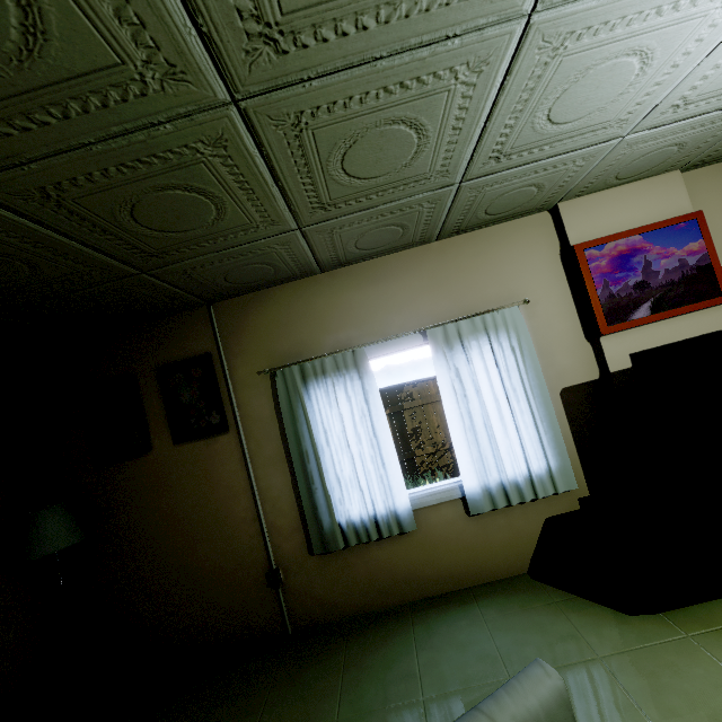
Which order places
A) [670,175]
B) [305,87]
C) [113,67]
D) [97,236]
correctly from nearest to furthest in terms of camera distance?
[113,67] → [305,87] → [97,236] → [670,175]

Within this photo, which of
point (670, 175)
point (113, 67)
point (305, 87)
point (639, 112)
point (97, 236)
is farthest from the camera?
point (670, 175)

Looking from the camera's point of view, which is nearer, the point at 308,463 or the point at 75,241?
the point at 75,241

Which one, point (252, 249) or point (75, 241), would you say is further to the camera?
point (252, 249)

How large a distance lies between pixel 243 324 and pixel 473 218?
2.06 metres

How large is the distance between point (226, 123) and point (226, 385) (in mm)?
2200

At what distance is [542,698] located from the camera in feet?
3.88

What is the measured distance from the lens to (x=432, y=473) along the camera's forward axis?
7.68m

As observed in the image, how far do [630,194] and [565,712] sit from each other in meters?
3.38

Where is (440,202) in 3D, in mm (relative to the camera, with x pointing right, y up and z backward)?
(517, 1031, -2348)

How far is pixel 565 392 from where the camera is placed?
2.96 m

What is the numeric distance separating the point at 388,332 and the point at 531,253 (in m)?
1.37

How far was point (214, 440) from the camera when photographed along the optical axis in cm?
306

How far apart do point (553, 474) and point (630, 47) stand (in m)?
2.61

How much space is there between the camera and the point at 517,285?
3.02 meters

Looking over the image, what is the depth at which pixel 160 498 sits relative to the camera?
10.0ft

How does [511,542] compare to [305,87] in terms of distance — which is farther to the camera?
[511,542]

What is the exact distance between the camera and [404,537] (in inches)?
116

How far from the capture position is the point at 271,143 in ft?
4.68

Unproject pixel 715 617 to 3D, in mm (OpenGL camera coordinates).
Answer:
(2014, -1457, -2049)

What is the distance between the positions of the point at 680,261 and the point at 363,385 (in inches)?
105

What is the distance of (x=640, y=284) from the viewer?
281 cm

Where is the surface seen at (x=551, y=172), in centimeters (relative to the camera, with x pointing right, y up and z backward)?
(123, 122, -234)
